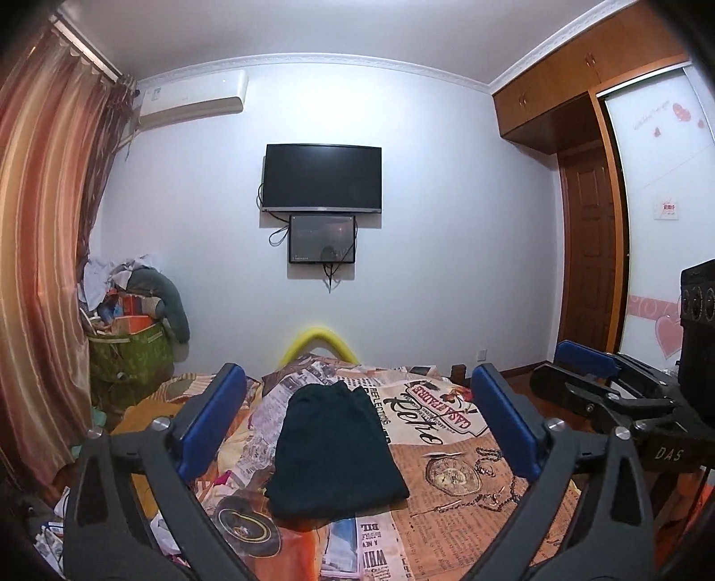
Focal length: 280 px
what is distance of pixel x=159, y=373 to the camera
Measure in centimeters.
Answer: approx. 126.4 centimeters
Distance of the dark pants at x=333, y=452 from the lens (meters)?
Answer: approx. 0.450 meters
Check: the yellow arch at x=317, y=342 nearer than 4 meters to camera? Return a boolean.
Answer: true
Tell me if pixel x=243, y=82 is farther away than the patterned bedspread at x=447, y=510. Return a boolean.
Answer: true
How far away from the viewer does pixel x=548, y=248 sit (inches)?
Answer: approx. 78.8 inches
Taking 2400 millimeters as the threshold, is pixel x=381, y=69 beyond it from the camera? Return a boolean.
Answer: false
